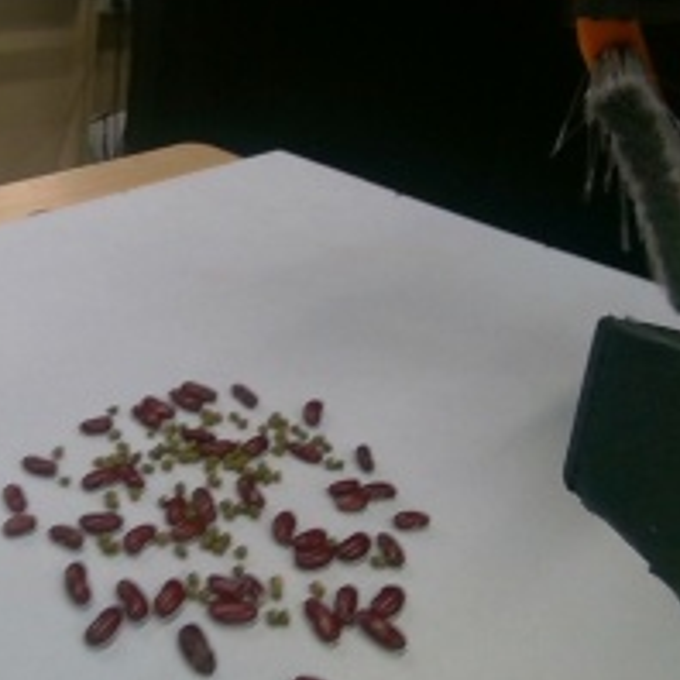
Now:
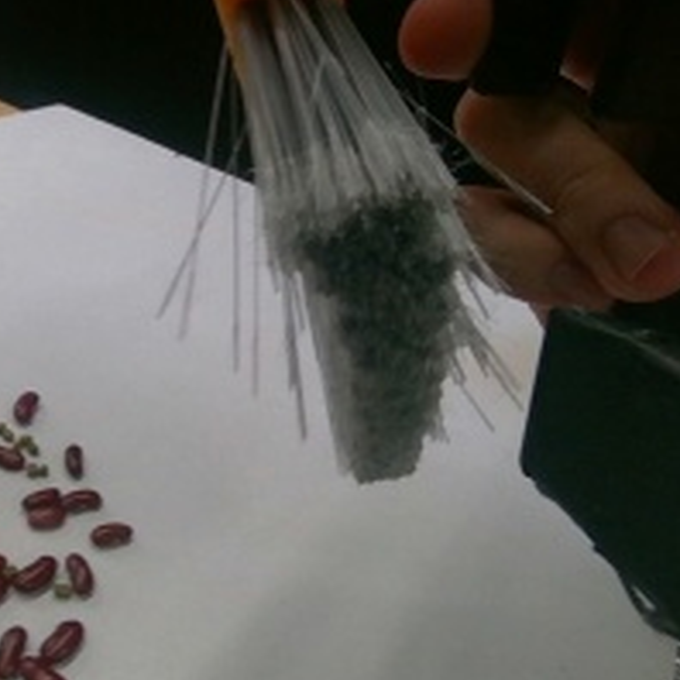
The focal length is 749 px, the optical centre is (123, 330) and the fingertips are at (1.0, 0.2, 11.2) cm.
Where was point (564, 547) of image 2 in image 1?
out of view
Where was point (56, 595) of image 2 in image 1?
[373, 565]
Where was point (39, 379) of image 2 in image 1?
[321, 388]
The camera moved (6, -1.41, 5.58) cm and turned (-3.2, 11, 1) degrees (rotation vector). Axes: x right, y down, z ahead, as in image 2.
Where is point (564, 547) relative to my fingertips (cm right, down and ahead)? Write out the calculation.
In image 1: out of view, so can't triangulate
Depth ≈ 28.6 cm
Right of the camera ≈ 17.0 cm
Down from the camera ≈ 8.4 cm
Offset = (right, down, depth) - fingertips = (17.0, 8.4, 28.6) - (1.0, 0.2, 11.2) = (16.0, 8.2, 17.4) cm
Is that point where the fingertips would close? no
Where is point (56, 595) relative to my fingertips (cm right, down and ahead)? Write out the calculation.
In image 1: (373, 565)
Lens distortion: small
Corrected for the turn = (373, 565) rotated by (3.2, -11, -1) degrees = (222, 508)
Shift in x = 222 - 56 = 166 px
Pixels from centre = 222 - 123 = 99 px
Depth = (focal length · move right - pixels from centre · move ahead) / shift = (749 · 6 - 99 · 5.58) / 166 = (4494 - 552.42) / 166 = 3941.58 / 166 = 23.7 cm
Right of the camera = (x - centre x) · depth / focal length = (56 - 123) · 23.7 / 749 = -2.1 cm
Down from the camera = (y - centre y) · depth / focal length = (595 - 330) · 23.7 / 749 = 8.4 cm
Offset = (right, down, depth) - fingertips = (-2.1, 8.4, 23.7) - (1.0, 0.2, 11.2) = (-3.1, 8.2, 12.5) cm
Is that point where the fingertips would close? no
